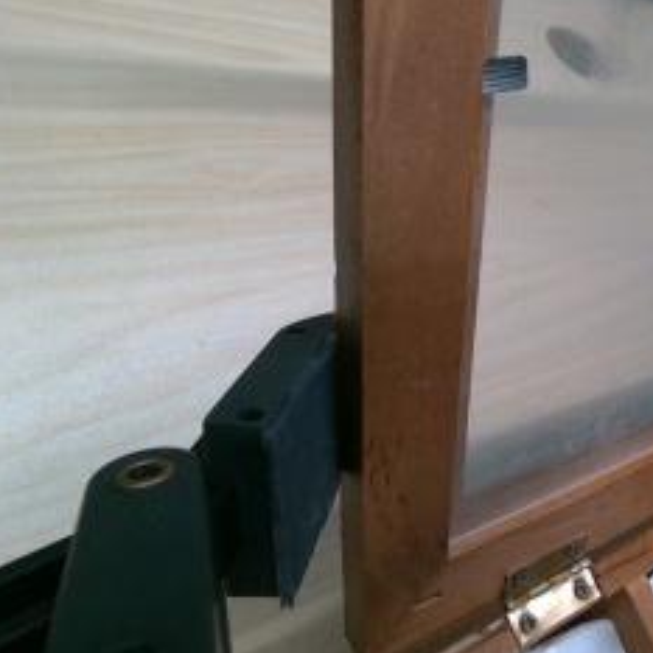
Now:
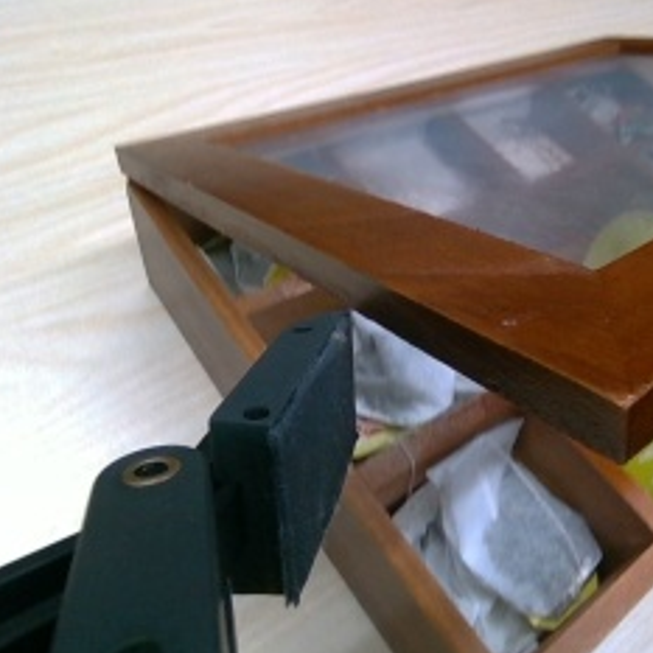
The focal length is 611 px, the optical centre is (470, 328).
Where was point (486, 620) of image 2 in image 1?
out of view
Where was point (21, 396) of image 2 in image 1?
out of view
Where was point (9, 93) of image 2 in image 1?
[133, 241]
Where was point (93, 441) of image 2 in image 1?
out of view
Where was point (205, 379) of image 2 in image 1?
out of view
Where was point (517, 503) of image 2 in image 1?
out of view
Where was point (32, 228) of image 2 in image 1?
hidden
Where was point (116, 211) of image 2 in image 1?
hidden
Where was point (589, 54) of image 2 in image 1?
out of view
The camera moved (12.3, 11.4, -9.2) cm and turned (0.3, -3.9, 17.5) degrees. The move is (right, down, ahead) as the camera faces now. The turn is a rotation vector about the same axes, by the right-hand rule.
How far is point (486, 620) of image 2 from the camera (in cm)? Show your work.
In image 1: out of view, so can't triangulate
Depth ~ 15.9 cm
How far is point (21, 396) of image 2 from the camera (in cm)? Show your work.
In image 1: out of view, so can't triangulate
Depth ~ 19.6 cm
